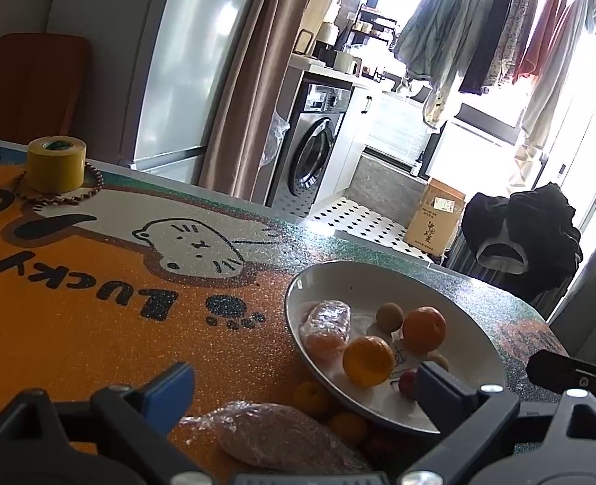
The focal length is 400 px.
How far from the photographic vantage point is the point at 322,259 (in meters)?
0.458

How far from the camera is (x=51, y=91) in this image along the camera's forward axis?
2.677ft

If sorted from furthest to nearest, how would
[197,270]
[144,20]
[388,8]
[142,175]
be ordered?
[388,8] → [144,20] → [142,175] → [197,270]

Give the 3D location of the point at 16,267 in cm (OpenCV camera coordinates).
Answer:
(-25.1, 1.7, 28.4)

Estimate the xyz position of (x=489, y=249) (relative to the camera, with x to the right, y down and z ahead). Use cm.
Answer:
(62.9, 1.4, 118.6)

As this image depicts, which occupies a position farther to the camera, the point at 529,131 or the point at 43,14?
the point at 529,131

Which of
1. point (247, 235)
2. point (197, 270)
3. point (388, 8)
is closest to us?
point (197, 270)

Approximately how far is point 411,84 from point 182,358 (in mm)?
2306

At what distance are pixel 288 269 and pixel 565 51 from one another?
203.2 cm

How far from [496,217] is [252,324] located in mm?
1104

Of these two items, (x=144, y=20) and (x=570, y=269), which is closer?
(x=144, y=20)

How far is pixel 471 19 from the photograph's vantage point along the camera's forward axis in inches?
67.01

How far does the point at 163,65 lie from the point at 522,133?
1.801m

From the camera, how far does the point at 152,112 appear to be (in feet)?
3.021

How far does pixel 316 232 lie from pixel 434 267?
18.1cm

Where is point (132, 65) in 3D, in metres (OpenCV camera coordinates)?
(-0.408, -0.442, 0.842)

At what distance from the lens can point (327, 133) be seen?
2009mm

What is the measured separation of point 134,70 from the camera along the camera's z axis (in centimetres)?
84.3

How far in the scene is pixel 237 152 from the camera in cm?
125.1

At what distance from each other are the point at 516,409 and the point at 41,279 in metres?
0.341

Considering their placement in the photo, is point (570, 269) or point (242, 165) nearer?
point (570, 269)

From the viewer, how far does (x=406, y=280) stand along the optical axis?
396mm

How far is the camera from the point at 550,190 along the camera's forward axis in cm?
112.2
